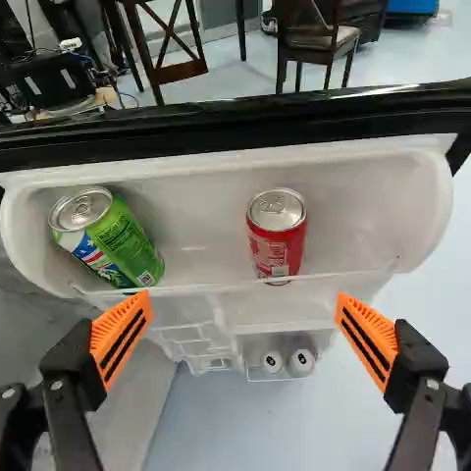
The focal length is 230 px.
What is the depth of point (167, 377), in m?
0.761
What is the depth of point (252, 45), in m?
2.725
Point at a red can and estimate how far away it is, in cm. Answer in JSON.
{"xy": [277, 235], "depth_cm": 19.9}
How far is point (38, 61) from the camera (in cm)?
104.8
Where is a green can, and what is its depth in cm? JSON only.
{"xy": [106, 241], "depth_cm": 20.1}
